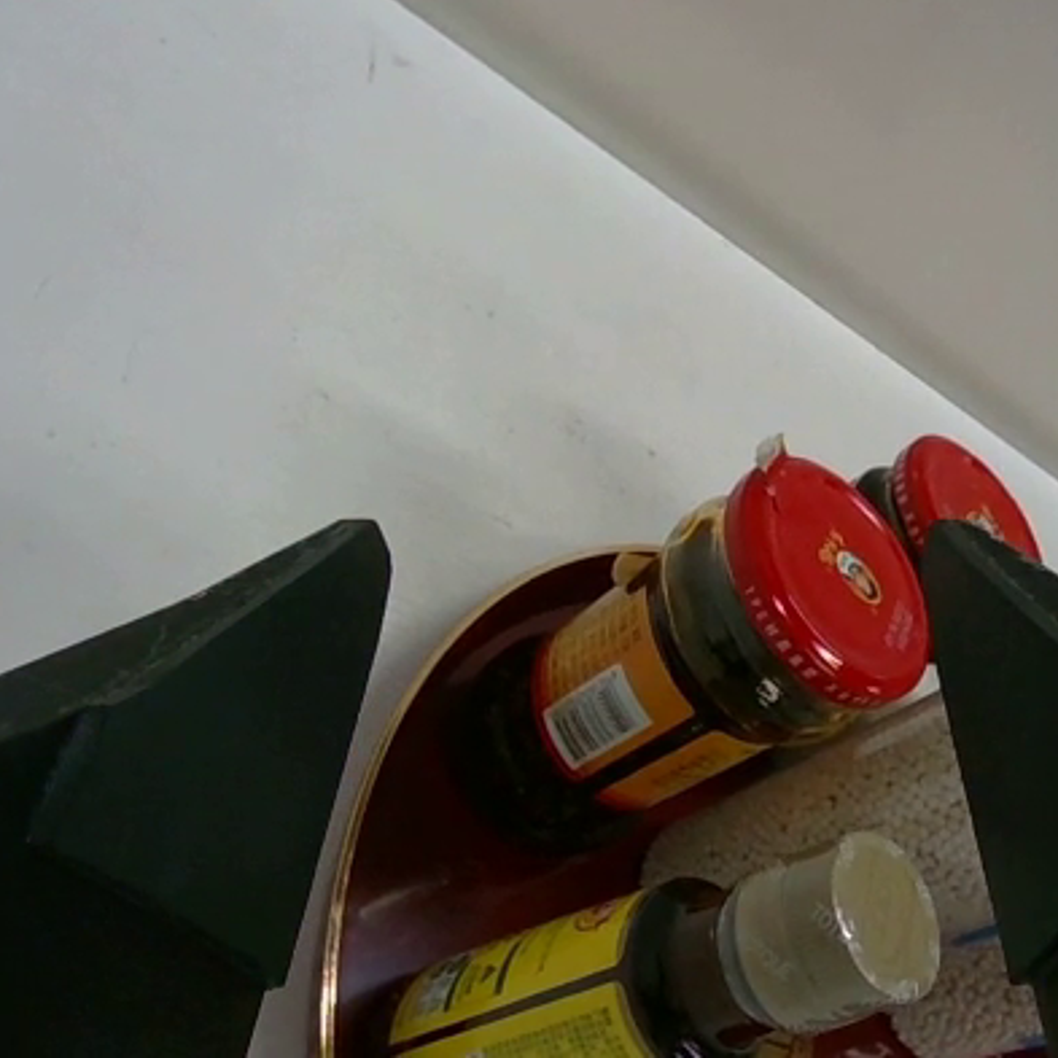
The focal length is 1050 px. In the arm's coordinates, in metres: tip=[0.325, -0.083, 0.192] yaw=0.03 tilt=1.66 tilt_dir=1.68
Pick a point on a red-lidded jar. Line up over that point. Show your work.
Red-lidded jar: pixel (776, 625)
Going straight down, the gripper lands at: (155, 917)
Gap right in the image ≈ 0.071 m
Gap up in the image ≈ 0.043 m
Image right, in the arm's axes = (cos(yaw), sin(yaw)) = (cos(0.03), sin(0.03)) = (1.000, 0.030)
Image up, in the arm's axes = (-sin(yaw), cos(yaw)) = (-0.030, 1.000)
Move = gap right · image right + gap up · image up = 0.071 · (1.000, 0.030) + 0.043 · (-0.030, 1.000) = (0.070, 0.045) m
Goal = tip + move = (0.325, -0.083) + (0.070, 0.045) = (0.395, -0.038) m
Length of the move = √(0.070² + 0.045²) = 0.083 m
Lined up before the move (within 0.02 m)? 0.083 ≥ 0.02, so no
